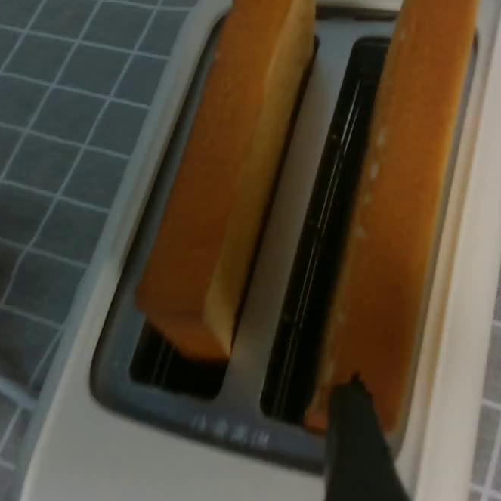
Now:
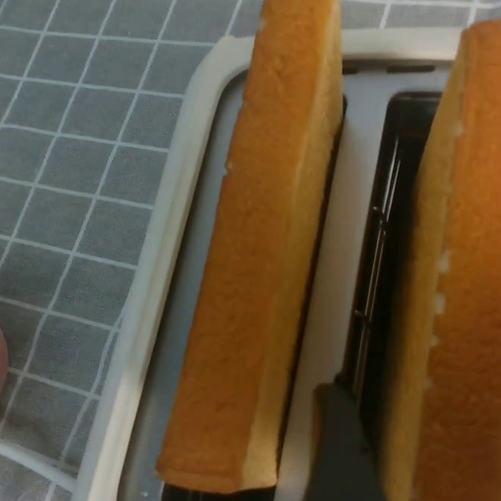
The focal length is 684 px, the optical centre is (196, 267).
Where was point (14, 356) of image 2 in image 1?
out of view
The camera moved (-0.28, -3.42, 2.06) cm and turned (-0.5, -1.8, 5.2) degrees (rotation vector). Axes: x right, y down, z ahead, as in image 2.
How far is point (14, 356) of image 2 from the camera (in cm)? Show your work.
Same point in image 1: out of view, so can't triangulate
Depth by eye ≈ 42.5 cm
